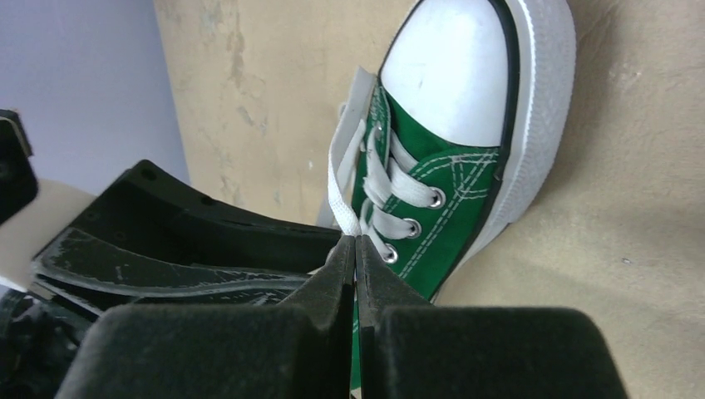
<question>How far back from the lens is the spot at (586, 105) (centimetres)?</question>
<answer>13.4 centimetres</answer>
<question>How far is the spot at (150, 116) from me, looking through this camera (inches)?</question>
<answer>24.2 inches</answer>
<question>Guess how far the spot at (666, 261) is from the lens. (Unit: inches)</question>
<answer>5.0 inches</answer>
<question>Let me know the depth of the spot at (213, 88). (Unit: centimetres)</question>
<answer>43.0 centimetres</answer>
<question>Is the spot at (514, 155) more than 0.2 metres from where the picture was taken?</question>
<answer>no</answer>
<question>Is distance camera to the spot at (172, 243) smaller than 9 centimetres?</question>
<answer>no</answer>
